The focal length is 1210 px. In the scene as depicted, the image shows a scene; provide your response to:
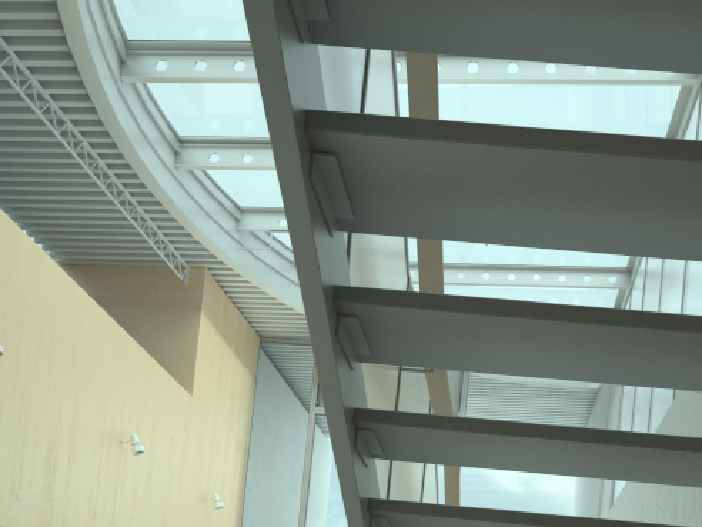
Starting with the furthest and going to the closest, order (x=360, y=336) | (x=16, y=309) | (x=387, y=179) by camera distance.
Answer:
(x=16, y=309), (x=360, y=336), (x=387, y=179)

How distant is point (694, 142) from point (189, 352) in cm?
1178

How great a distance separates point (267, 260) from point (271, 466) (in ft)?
10.6

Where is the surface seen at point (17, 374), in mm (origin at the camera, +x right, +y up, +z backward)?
(-2372, -803, -9083)

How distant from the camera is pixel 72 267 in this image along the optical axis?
14266mm

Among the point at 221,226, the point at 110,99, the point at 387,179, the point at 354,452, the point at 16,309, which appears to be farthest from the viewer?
the point at 221,226

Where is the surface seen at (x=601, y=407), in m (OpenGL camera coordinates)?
(3.28, -1.79, -16.04)

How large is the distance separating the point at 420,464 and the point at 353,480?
234cm

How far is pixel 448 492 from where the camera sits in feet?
20.7

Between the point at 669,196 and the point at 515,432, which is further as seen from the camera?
the point at 515,432

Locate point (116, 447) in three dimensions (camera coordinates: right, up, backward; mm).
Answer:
(-2115, -1618, -11147)

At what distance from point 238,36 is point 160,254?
3.44 m

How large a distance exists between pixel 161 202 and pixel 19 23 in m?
2.97

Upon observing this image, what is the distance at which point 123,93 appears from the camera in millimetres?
10568

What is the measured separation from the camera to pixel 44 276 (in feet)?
31.6

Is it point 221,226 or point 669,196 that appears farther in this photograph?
point 221,226

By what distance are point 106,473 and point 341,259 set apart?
845cm

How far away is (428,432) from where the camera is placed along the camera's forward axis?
10.6 ft

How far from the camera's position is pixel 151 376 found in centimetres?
1218

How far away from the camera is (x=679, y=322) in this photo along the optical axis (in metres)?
2.70

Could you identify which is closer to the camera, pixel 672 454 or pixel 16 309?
pixel 672 454

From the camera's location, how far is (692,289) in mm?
8866

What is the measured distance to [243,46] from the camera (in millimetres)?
10393
